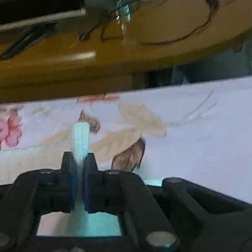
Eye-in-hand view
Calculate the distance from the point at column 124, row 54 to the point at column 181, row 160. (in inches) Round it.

Roughly 16 in

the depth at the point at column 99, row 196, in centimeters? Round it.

Roughly 10 cm

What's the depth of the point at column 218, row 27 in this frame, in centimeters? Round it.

Roughly 62 cm

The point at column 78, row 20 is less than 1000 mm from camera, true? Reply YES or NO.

YES

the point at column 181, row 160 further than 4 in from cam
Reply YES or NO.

YES

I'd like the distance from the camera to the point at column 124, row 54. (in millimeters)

Roughly 577 mm

